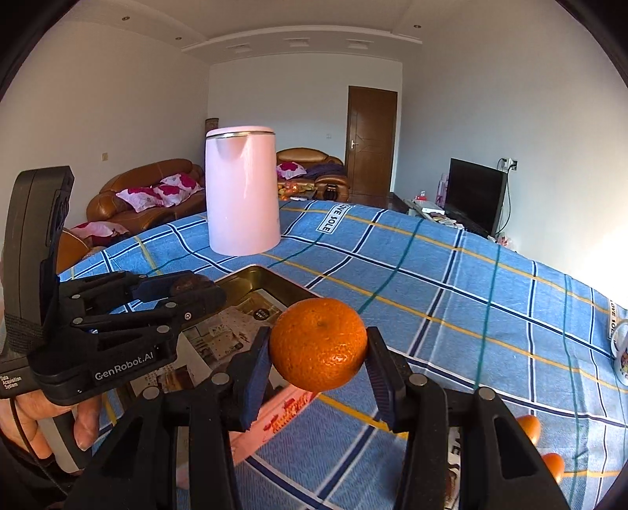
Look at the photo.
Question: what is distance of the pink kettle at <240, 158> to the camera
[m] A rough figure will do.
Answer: 0.32 m.

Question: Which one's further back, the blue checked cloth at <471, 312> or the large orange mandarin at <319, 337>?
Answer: The blue checked cloth.

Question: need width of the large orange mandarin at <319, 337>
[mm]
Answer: 42 mm.

